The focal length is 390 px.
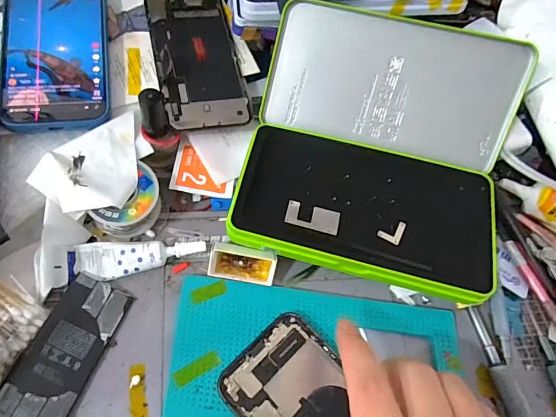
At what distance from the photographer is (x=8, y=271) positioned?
25.2cm

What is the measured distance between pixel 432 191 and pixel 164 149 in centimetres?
21.2

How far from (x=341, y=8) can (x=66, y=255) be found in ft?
0.917

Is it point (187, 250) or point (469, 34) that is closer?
point (187, 250)

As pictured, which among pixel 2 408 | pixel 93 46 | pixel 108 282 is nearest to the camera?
pixel 2 408

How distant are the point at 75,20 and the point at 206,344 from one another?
278mm

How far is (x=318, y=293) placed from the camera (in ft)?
0.984

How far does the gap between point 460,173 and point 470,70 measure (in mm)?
79

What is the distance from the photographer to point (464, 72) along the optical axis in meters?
0.326

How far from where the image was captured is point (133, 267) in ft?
0.912

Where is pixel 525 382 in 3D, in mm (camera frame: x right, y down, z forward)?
(169, 121, 297)

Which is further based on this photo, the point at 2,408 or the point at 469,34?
the point at 469,34

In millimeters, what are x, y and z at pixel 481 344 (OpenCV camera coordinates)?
(141, 96, 298)

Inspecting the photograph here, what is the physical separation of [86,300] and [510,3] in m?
0.418

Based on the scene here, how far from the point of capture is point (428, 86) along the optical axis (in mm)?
329

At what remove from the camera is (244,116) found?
12.83 inches

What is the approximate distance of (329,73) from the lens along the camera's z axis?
32.9 cm

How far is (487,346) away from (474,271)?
0.054 m

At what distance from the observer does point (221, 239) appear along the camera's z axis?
1.019 ft

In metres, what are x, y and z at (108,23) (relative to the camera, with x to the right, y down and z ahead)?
(-0.149, -0.163, 0.328)

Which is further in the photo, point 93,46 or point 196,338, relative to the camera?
point 93,46

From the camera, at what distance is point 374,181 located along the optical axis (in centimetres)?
32.3

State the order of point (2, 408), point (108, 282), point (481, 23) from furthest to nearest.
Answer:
1. point (481, 23)
2. point (108, 282)
3. point (2, 408)
